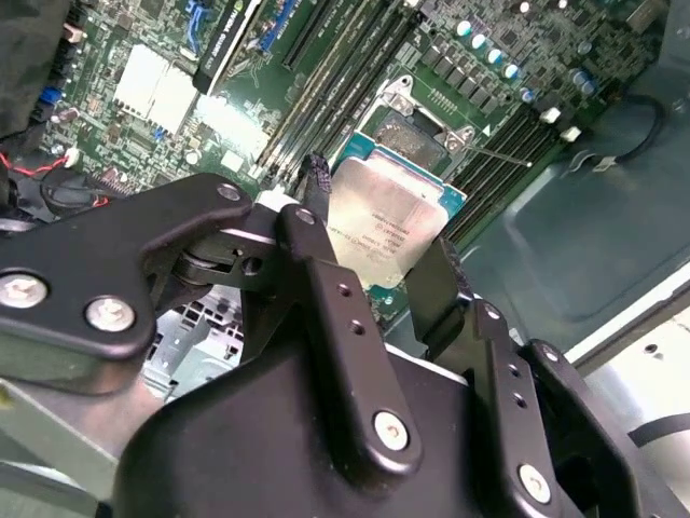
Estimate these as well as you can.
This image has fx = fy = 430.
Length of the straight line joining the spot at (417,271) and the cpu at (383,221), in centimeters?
approximately 2.4 cm

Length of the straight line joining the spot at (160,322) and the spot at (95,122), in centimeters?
approximately 15.8 cm

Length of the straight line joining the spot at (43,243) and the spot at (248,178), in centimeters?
approximately 25.8 cm

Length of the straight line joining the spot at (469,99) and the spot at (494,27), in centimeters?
approximately 4.4 cm

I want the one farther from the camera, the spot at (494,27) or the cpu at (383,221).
the spot at (494,27)

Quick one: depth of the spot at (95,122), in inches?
approximately 11.8 in

